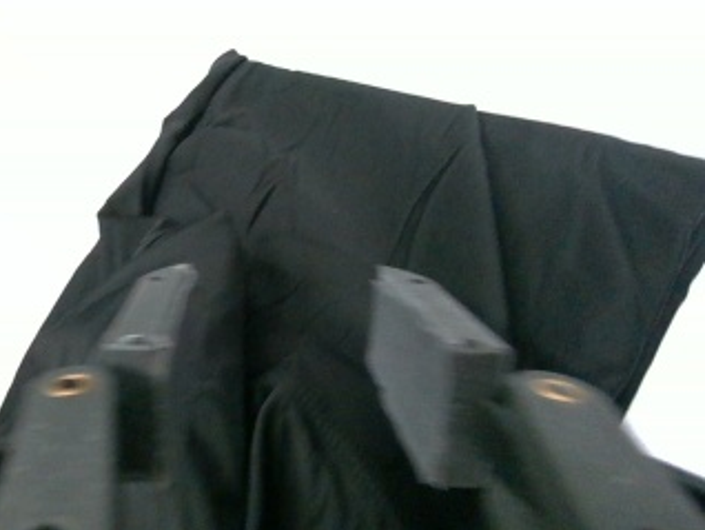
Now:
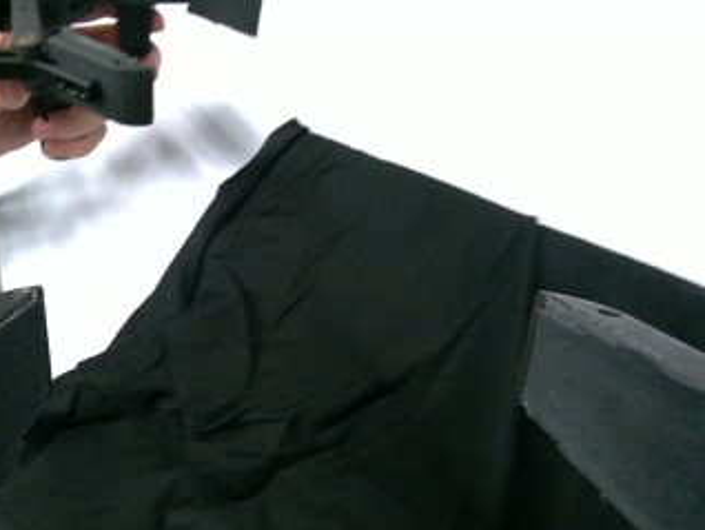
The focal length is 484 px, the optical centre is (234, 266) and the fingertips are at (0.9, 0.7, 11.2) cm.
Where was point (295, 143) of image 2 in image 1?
[237, 69]
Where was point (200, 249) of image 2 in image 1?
[159, 165]
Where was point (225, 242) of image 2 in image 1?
[184, 156]
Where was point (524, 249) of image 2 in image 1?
[465, 129]
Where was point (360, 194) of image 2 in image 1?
[307, 106]
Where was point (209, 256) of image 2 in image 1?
[169, 172]
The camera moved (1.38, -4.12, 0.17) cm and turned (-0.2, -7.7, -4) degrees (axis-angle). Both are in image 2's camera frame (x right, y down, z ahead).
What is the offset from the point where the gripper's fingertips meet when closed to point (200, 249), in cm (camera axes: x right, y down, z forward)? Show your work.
Match in image 1: (159, 165)
Lens distortion: small
Without the rotation = (159, 165) rotated by (0.2, 7.7, 4) degrees = (232, 162)
Shift in y = 162 - 249 = -87 px
Pixels from centre = 162 - 266 = -104 px
Depth = (focal length * move down - pixels from centre * move ahead) / shift = (484 * (-4.12) - (-104) * 0.17) / (-87) = (-1994.08 - (-17.68)) / (-87) = -1976.4 / (-87) = 22.7 cm
Right of the camera = (x - centre x) * depth / focal length = (200 - 234) * 22.7 / 484 = -1.6 cm
Down from the camera = (y - centre y) * depth / focal length = (249 - 266) * 22.7 / 484 = -0.8 cm
From the fingertips = (right, down, depth) - fingertips = (-1.6, -0.8, 22.7) - (0.9, 0.7, 11.2) = (-2.5, -1.5, 11.5) cm
If I closed now, would that point be between the fingertips? no
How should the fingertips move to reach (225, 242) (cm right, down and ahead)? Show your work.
Match in image 1: (184, 156)
Lens distortion: small
Without the rotation = (184, 156) rotated by (0.2, 7.7, 4) degrees = (257, 154)
Shift in y = 154 - 242 = -88 px
Pixels from centre = 154 - 266 = -112 px
Depth = (focal length * move down - pixels from centre * move ahead) / shift = (484 * (-4.12) - (-112) * 0.17) / (-88) = (-1994.08 - (-19.04)) / (-88) = -1975.04 / (-88) = 22.4 cm
Right of the camera = (x - centre x) * depth / focal length = (225 - 234) * 22.4 / 484 = -0.4 cm
Down from the camera = (y - centre y) * depth / focal length = (242 - 266) * 22.4 / 484 = -1.1 cm
From the fingertips = (right, down, depth) - fingertips = (-0.4, -1.1, 22.4) - (0.9, 0.7, 11.2) = (-1.3, -1.8, 11.2) cm
If I closed now, would that point be between the fingertips? no
